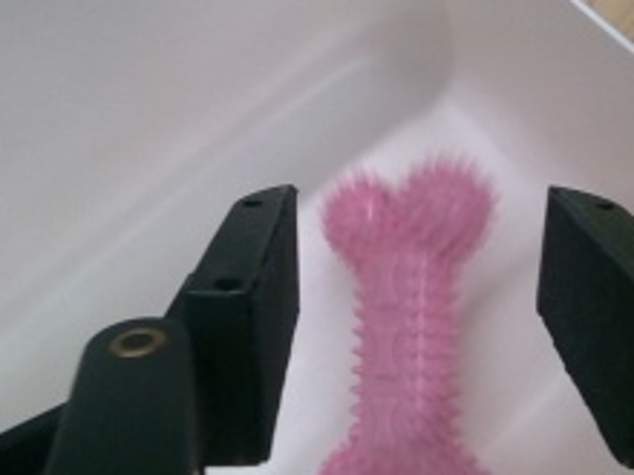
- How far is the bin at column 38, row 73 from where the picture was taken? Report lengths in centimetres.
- Roughly 16.8 centimetres.
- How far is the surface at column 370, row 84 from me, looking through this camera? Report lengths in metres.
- Its depth is about 0.244 metres.
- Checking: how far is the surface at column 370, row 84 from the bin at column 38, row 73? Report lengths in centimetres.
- About 12.3 centimetres, straight-line.
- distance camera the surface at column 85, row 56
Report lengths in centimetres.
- About 17.4 centimetres from the camera.
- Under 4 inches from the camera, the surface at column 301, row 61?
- no
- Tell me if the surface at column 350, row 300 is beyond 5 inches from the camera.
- yes
